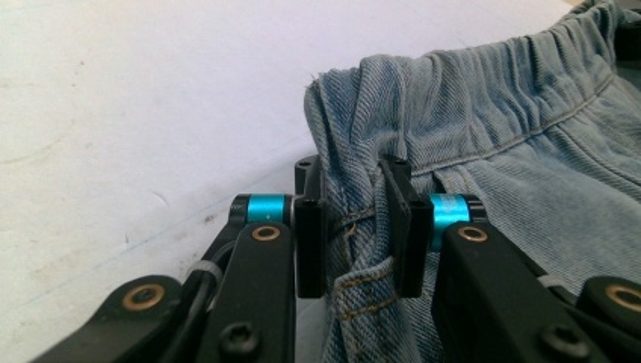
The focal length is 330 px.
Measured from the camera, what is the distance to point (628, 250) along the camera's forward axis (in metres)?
0.153

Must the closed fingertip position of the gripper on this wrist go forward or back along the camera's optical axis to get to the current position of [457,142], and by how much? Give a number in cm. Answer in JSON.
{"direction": "forward", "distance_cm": 5.5}

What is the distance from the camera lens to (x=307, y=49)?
212 mm

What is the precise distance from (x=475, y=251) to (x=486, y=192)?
9.8 centimetres

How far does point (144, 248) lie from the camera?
11.8 centimetres

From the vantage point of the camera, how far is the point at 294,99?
180 mm

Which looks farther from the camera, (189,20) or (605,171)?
(189,20)

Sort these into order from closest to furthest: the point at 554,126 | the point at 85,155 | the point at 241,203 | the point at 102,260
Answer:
the point at 241,203, the point at 102,260, the point at 85,155, the point at 554,126

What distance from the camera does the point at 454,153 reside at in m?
0.167

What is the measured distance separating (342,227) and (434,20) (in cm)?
23.6

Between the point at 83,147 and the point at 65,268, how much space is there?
0.182ft

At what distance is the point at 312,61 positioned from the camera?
20.4 cm

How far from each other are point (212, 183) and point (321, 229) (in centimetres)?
7.1

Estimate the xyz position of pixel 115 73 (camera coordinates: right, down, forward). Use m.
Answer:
(-0.107, -0.056, 0.170)

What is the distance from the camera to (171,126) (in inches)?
6.08

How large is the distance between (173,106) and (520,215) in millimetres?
175

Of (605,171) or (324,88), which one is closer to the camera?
(324,88)

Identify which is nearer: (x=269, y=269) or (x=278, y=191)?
(x=269, y=269)

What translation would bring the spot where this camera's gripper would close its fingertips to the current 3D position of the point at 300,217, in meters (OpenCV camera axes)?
(-0.015, 0.002, -0.029)

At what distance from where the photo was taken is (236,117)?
16.5 centimetres

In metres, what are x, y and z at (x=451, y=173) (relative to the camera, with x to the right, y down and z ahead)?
(0.064, -0.004, 0.160)

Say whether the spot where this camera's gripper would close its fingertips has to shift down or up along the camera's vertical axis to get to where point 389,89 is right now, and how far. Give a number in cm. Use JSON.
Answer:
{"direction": "up", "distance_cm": 4.6}

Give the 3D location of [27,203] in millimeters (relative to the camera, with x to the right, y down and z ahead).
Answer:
(-109, 8, 121)

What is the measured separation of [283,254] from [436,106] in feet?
0.427

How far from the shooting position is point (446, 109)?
17.0 centimetres

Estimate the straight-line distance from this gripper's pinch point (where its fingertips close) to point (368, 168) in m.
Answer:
0.016

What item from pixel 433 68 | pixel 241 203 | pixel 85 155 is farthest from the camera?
pixel 433 68
